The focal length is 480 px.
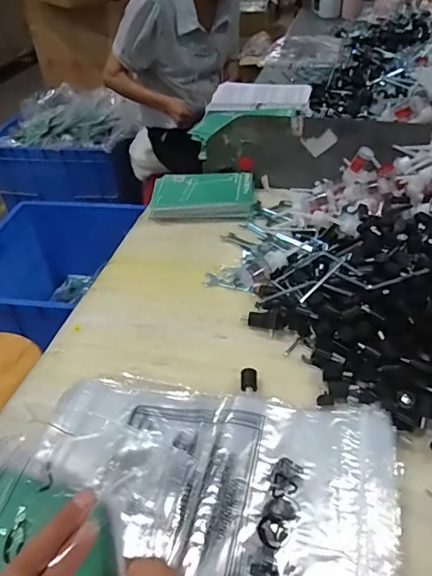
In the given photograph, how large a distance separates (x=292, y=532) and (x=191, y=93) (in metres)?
1.344

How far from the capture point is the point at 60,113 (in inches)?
84.15

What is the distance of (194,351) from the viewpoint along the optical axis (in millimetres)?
622

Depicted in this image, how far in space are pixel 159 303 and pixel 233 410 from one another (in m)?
0.238

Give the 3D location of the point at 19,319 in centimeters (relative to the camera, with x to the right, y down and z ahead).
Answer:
(-51.6, 8.2, 127.4)

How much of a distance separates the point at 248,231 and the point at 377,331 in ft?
1.082

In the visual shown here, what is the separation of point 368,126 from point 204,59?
0.860 meters

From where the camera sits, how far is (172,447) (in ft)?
1.679

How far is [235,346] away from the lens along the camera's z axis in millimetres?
615

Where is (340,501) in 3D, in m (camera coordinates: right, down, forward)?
(0.114, 0.196, 0.442)

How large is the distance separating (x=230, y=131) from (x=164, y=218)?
0.212 m

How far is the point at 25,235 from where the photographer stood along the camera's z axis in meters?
1.605

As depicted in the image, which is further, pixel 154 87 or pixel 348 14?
pixel 348 14

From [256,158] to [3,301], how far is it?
77.3cm

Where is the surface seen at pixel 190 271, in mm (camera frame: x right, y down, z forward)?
(-40, -26, 759)

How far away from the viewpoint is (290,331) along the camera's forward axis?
24.52 inches

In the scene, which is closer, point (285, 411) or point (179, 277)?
point (285, 411)

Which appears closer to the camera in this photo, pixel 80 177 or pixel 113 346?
pixel 113 346

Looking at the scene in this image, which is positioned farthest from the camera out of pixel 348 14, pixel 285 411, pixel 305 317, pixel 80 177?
pixel 80 177

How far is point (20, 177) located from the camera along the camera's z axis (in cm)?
205.4

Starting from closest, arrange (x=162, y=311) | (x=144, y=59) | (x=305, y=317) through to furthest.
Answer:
(x=305, y=317), (x=162, y=311), (x=144, y=59)

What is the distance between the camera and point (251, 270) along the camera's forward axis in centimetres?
71.3

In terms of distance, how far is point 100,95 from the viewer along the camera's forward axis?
84.77 inches
